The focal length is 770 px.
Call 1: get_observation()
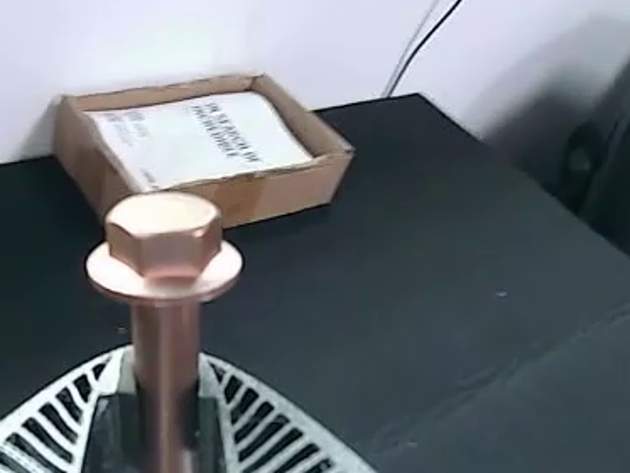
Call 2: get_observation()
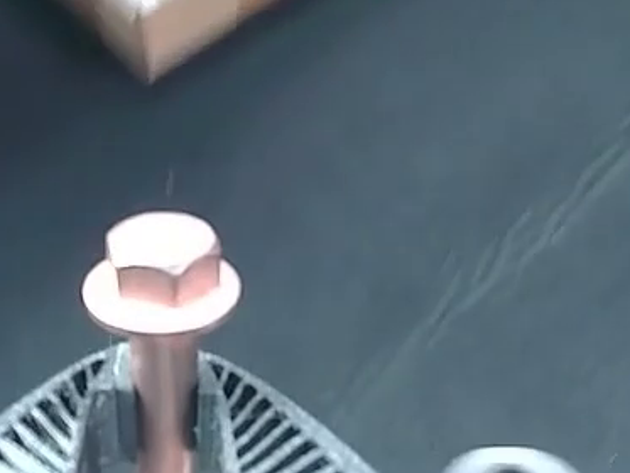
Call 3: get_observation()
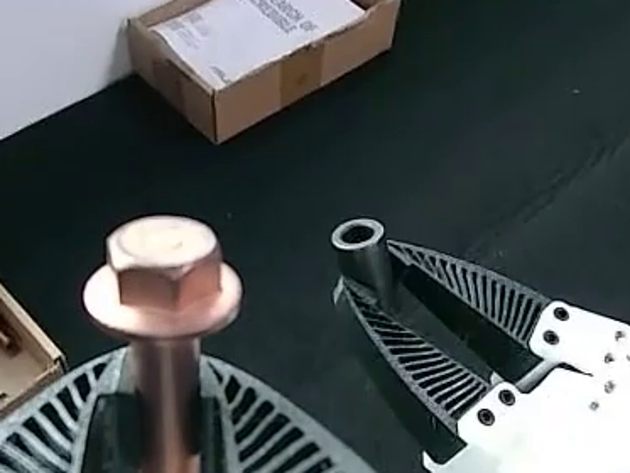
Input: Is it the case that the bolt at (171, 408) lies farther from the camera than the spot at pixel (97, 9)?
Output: no
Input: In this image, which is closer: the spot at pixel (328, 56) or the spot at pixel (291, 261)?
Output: the spot at pixel (291, 261)
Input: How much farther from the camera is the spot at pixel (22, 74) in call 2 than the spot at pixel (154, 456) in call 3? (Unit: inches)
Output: 9.7 inches
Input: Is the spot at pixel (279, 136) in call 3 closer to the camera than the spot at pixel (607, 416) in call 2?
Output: no
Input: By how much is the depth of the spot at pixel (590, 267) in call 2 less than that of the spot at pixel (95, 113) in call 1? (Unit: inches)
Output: 6.4 inches
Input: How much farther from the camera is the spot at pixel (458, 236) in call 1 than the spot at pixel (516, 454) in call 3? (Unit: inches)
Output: 16.7 inches
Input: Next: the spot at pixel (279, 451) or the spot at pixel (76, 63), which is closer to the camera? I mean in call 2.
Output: the spot at pixel (279, 451)
